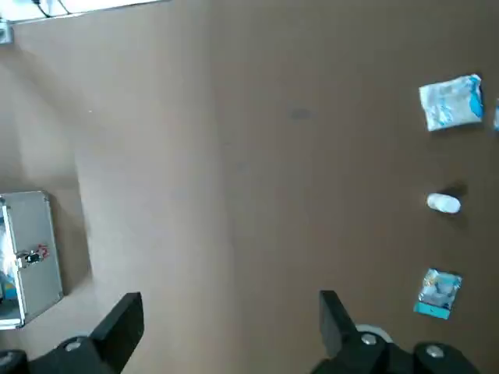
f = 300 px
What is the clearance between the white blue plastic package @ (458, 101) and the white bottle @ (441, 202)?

12.9 cm

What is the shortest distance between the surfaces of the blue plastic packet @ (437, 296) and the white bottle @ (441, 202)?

13.1 cm

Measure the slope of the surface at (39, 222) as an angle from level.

89 degrees

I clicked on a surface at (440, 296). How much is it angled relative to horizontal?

2 degrees

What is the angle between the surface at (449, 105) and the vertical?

85 degrees

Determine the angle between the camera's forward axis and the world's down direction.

6 degrees

